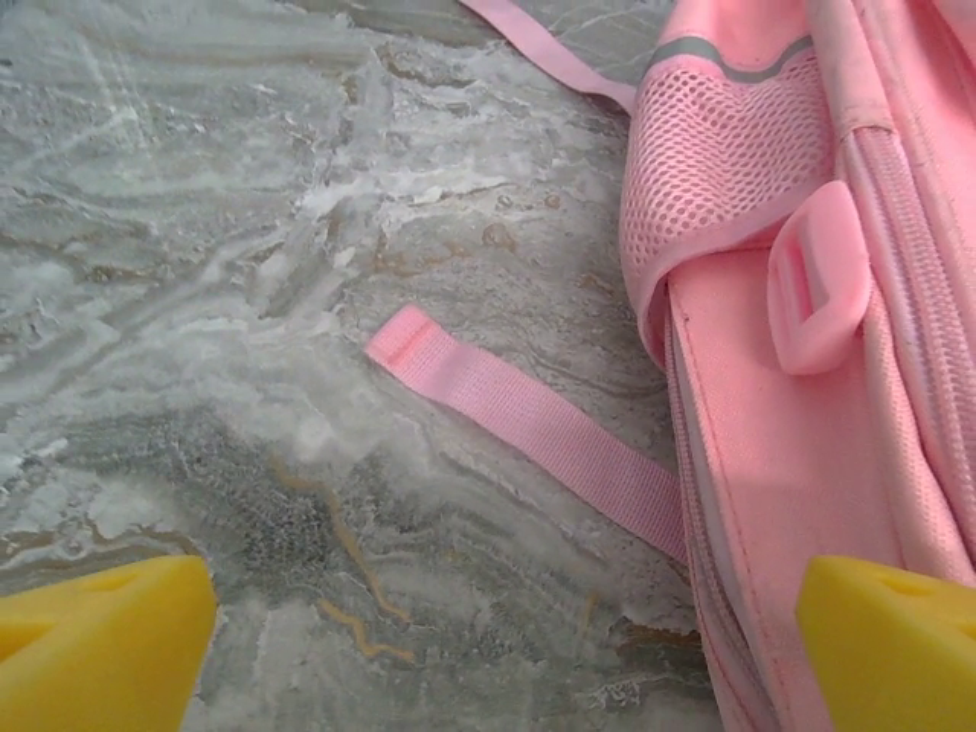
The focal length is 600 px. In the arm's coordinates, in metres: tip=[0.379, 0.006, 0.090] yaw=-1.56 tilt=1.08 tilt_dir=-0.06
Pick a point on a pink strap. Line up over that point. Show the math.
Pink strap: at (449, 372)
Going straight down, the gripper lands at: (463, 671)
Offset right in the picture ≈ -0.008 m
Offset up in the picture ≈ 0.091 m
Picture right, in the arm's axes = (cos(yaw), sin(yaw)) = (cos(-1.56), sin(-1.56)) = (0.011, -1.000)
Picture up, in the arm's axes = (-sin(yaw), cos(yaw)) = (1.000, 0.011)
Move = offset right × picture right + offset up × picture up = -0.008 × (0.011, -1.000) + 0.091 × (1.000, 0.011) = (0.091, 0.009) m
Goal = tip + move = (0.379, 0.006) + (0.091, 0.009) = (0.470, 0.015) m
Distance to move = √(0.091² + 0.009²) = 0.091 m
Already lined up (within 0.02 m)? 0.091 ≥ 0.02, so no
